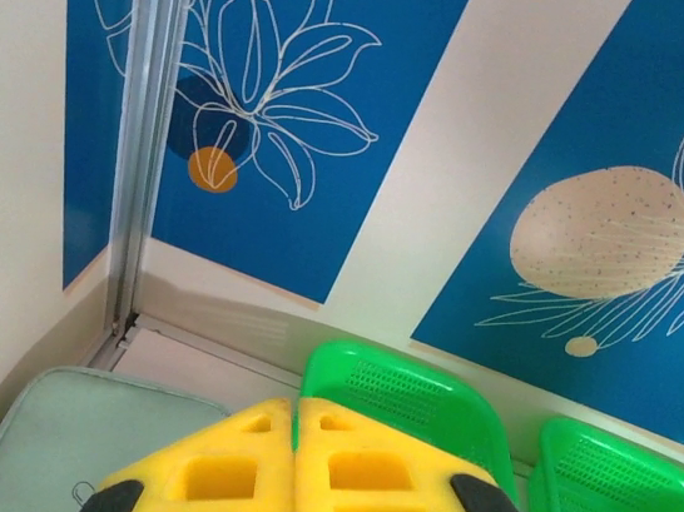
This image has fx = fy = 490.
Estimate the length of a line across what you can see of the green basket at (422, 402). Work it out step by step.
Physical size ≈ 26.6 cm
Edges: (312, 354), (508, 451)
Size in the image = √((508 - 312)² + (451 - 354)²) = 219 px
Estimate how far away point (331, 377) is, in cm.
66.3
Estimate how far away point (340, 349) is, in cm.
65.0
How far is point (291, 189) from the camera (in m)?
0.576
